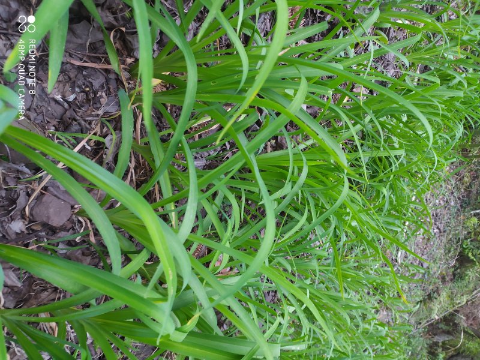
How far is the small rock at 51,210 located from the spot at pixel 74,135?
1. 23.9 cm
2. 40.6 cm
3. 14.1 cm
4. 69.0 cm
3

How far is the spot at pixel 82,51 located from the spot at pixel 5,204?
1. 55.2 cm
2. 16.6 cm
3. 100.8 cm
4. 30.3 cm
4

The small rock at 51,210 is how far from the camera?
1. 46.9 cm
2. 86.1 cm
2

How much distance separates the camera from the spot at pixel 82,51?
1. 135.7 cm
2. 89.7 cm
2

